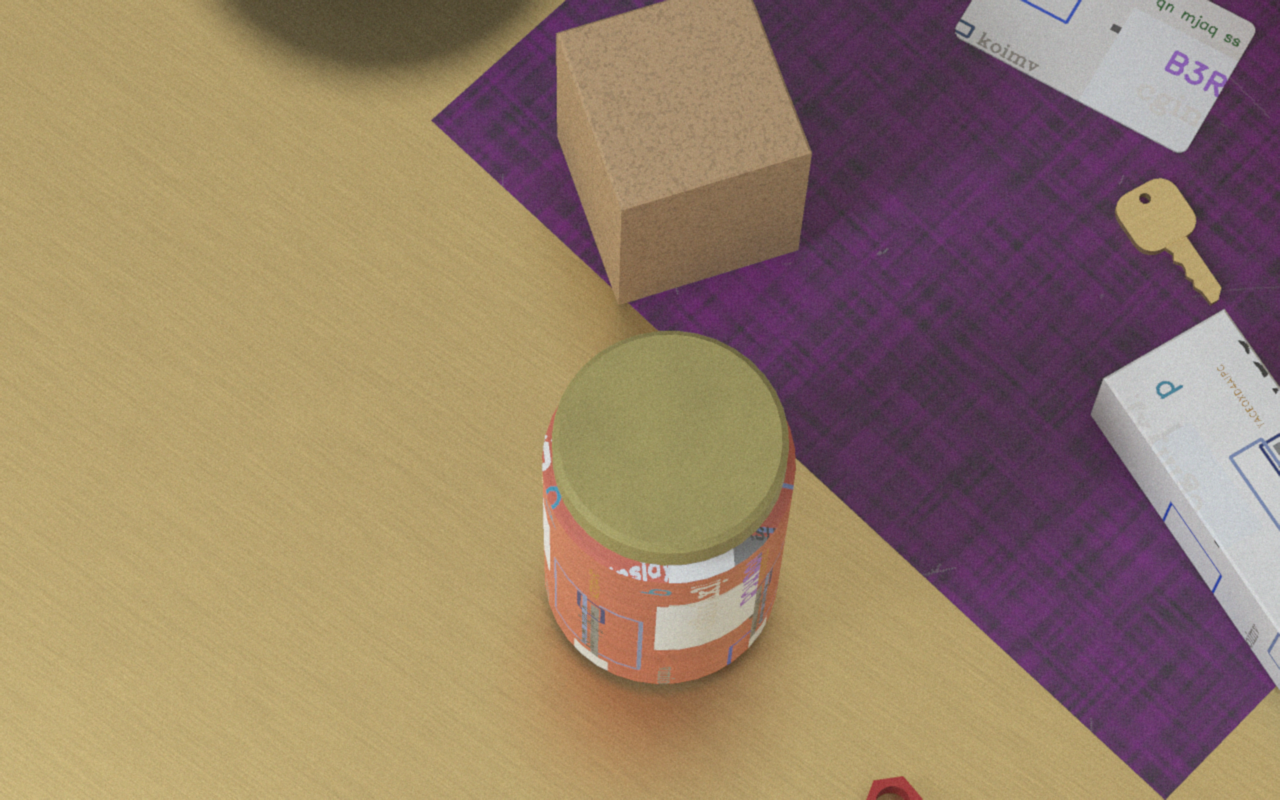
* **camera proximity the jar at (x=666, y=506) vs the card at (x=1119, y=55):** jar
* **the key at (x=1166, y=231) camera depth (centimeters):** 123.8
* **the card at (x=1119, y=55) to the key at (x=1166, y=231) dist (centimeters):** 6.5
* **camera depth of the box at (x=681, y=142) (centimeters):** 116.5
* **point (x=645, y=499) distance to camera (centimeters):** 107.4
